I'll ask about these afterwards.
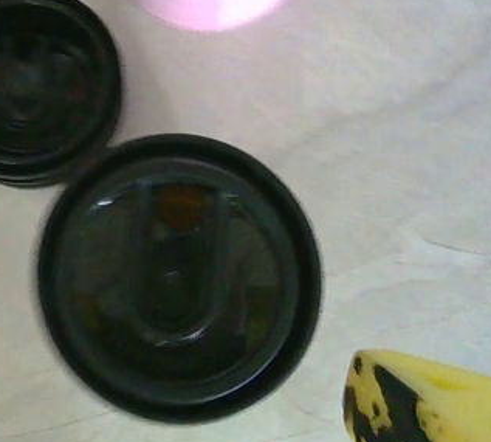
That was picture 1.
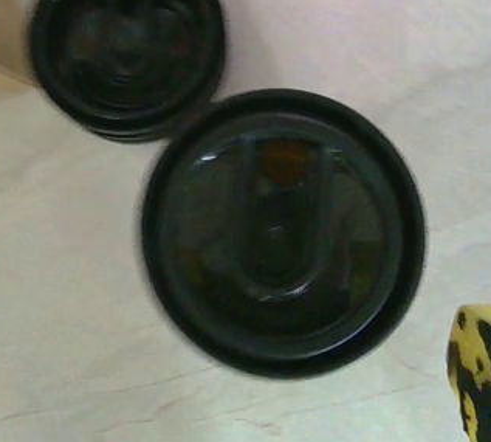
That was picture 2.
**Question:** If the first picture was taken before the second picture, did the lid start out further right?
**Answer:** no

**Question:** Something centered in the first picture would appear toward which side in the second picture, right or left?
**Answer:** right

